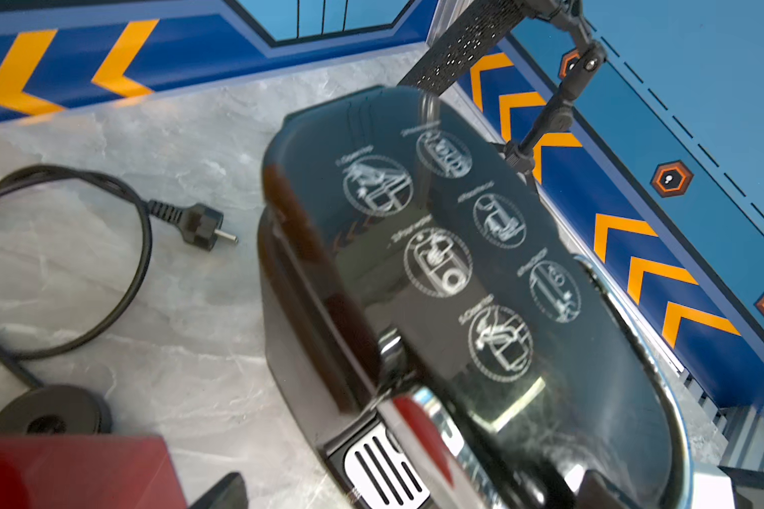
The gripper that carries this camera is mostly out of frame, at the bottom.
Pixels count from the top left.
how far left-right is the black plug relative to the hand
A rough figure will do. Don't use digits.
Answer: Left eight inches
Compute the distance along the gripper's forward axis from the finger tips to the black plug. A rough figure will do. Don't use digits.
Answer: Nine inches
